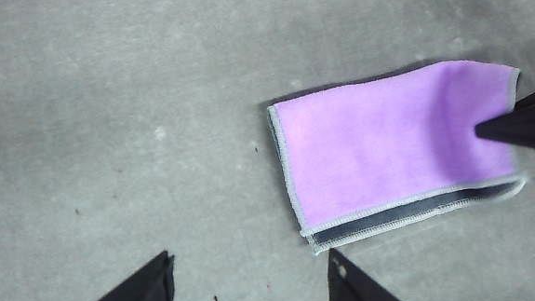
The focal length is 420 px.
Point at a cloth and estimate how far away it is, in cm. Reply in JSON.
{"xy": [381, 156], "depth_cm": 37.3}
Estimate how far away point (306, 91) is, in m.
0.38
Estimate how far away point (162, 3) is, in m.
0.36
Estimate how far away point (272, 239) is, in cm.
35.3
